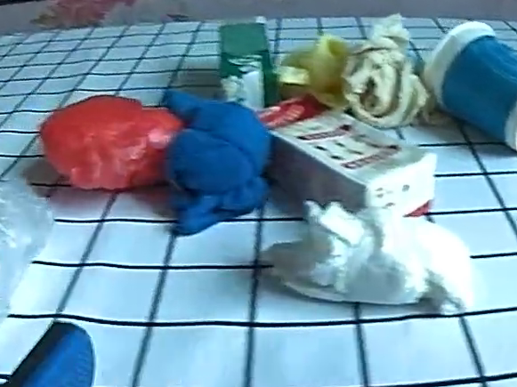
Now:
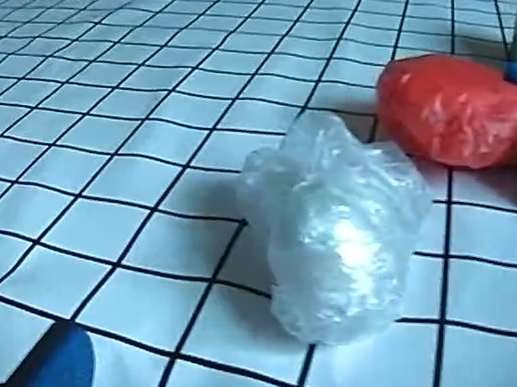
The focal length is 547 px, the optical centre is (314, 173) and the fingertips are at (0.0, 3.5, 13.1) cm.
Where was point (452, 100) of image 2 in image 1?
[85, 134]
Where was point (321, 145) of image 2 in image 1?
out of view
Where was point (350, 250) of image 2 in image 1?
out of view
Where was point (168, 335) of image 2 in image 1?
out of view
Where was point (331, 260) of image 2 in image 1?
out of view
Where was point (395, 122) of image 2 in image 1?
[48, 159]
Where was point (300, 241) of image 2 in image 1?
out of view
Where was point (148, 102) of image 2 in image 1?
out of view
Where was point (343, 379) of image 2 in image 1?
out of view
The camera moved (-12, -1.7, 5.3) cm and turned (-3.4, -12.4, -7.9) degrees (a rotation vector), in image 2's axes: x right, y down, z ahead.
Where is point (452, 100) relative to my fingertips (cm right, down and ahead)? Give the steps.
Match in image 1: (85, 134)
Lens distortion: too large to triangulate
Estimated depth: about 24.2 cm
Right of the camera: about 6.3 cm
Down from the camera: about -3.3 cm
Offset = (right, down, depth) - fingertips = (6.3, -3.3, 24.2) - (0.0, 3.5, 13.1) = (6.3, -6.8, 11.1) cm
If I closed now, would that point be between the fingertips? no
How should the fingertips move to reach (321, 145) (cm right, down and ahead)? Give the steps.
Match in image 1: out of view, so can't triangulate
Estimated depth: about 19.3 cm
Right of the camera = (x - centre x) * depth / focal length = (321 - 314) * 19.3 / 547 = 0.2 cm
Down from the camera = (y - centre y) * depth / focal length = (145 - 173) * 19.3 / 547 = -1.0 cm
Offset = (right, down, depth) - fingertips = (0.2, -1.0, 19.3) - (0.0, 3.5, 13.1) = (0.2, -4.5, 6.2) cm
If I closed now, would that point be between the fingertips? no
